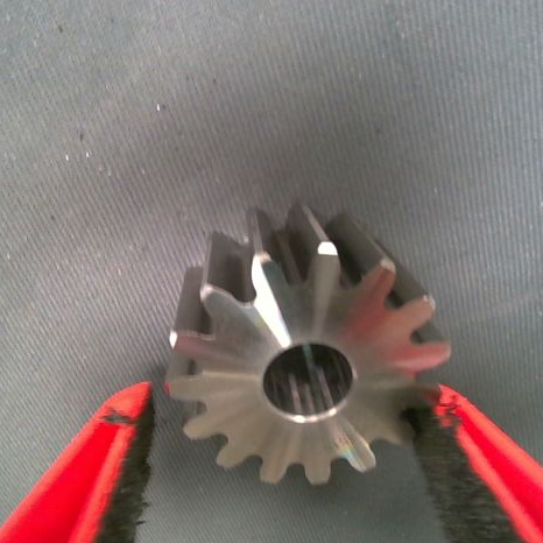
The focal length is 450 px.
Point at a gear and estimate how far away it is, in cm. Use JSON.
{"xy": [303, 338], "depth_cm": 7.5}
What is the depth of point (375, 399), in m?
0.080
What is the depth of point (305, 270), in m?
0.073
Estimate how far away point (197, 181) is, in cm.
9.1
